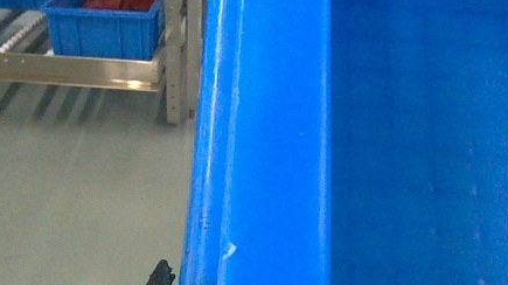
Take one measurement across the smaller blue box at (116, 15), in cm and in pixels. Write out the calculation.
Actual span ≈ 34.4 cm
Edge pixels: (43, 11), (163, 18)
Apparent span = √((163 - 43)² + (18 - 11)²) = 120 px
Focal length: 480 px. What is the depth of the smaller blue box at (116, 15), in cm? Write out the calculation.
Distance from the camera = focal length · actual span / apparent span = 480 · 34.4 / 120 = 137.6 cm
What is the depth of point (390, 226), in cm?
22.7
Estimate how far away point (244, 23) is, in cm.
7.6
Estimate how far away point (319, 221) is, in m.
0.068
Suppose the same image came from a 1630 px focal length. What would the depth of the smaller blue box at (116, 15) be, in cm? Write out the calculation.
Distance from the camera = focal length · actual span / apparent span = 1630 · 34.4 / 120 = 467.3 cm
